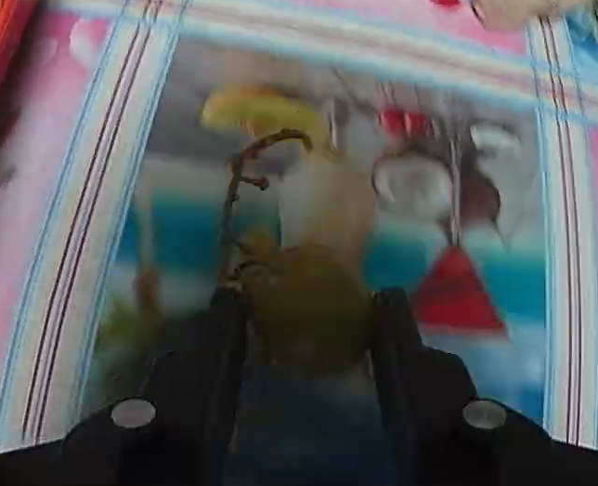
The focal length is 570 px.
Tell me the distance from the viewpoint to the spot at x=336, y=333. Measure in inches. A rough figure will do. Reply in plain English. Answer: In this image, the depth of the spot at x=336, y=333 is roughly 4 in.
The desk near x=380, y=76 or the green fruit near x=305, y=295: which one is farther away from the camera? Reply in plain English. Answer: Between the desk near x=380, y=76 and the green fruit near x=305, y=295, the more distant from the lens is the desk.
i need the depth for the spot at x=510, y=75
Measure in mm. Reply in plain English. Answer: The spot at x=510, y=75 has a depth from the camera of 184 mm.
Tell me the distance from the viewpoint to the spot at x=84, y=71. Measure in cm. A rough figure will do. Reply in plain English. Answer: Along the camera's viewing axis, the spot at x=84, y=71 is 16 cm out.
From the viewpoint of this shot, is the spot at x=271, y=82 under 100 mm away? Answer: nope
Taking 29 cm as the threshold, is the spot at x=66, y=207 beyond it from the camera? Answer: nope
